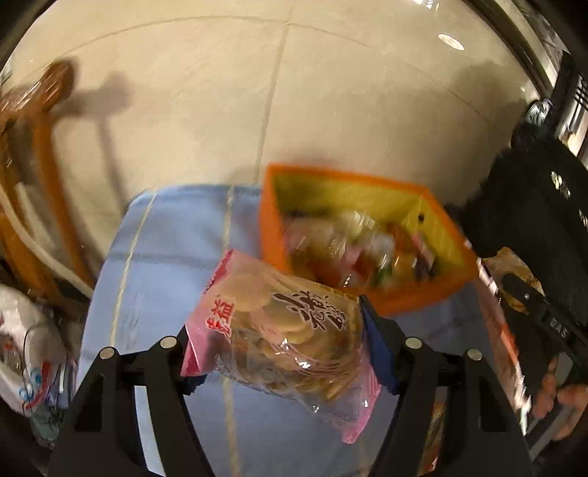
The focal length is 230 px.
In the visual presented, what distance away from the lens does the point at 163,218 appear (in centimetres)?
31.8

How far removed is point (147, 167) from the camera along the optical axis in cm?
35.3

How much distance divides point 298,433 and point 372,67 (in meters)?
0.529

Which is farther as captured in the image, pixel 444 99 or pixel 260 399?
pixel 444 99

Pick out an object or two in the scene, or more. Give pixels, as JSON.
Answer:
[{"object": "open orange box", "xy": [279, 235]}]

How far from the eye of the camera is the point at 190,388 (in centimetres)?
6.2

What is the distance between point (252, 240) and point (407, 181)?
1.156ft

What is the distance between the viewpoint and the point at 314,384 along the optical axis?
8.0cm

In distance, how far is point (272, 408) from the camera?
0.219 metres

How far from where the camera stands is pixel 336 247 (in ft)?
1.074

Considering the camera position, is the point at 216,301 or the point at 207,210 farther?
the point at 207,210

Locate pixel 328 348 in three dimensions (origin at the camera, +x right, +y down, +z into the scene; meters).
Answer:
(0.015, 0.043, 0.083)

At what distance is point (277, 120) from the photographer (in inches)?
13.17

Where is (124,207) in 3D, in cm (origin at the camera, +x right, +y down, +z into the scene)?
(-37.5, -7.8, 40.4)

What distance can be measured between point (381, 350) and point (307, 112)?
358 mm

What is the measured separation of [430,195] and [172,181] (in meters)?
0.511

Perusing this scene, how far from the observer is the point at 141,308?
22.8 centimetres

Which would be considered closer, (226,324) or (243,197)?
(226,324)
